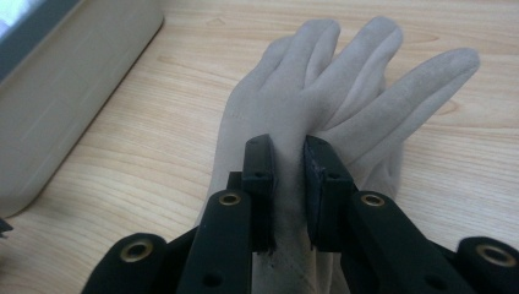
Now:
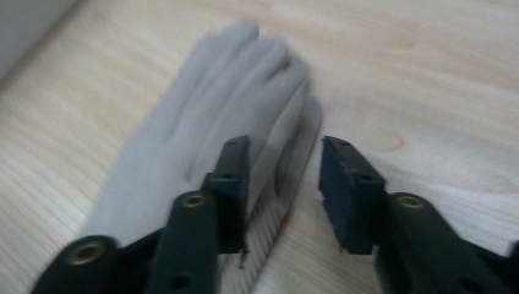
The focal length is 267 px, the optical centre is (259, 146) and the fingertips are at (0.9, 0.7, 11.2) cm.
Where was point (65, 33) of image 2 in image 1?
[135, 77]
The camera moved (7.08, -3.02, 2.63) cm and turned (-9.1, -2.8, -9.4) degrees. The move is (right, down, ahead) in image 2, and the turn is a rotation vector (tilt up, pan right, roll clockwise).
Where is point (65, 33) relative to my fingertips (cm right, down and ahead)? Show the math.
Match in image 1: (135, 77)
Lens distortion: small
Without the rotation = (135, 77) rotated by (9.1, 2.8, 9.4) degrees = (160, 12)
Shift in x = 160 - 65 = 95 px
Pixels from centre = 160 - 259 = -99 px
Depth = (focal length · move right - pixels from centre · move ahead) / shift = (267 · 7.08 - (-99) · 2.63) / 95 = (1890.36 - (-260.37)) / 95 = 2150.73 / 95 = 22.6 cm
Right of the camera ≈ -16.6 cm
Down from the camera ≈ -9.7 cm
Offset = (right, down, depth) - fingertips = (-16.6, -9.7, 22.6) - (0.9, 0.7, 11.2) = (-17.5, -10.4, 11.4) cm
Would closing now pinch that exact spot? no
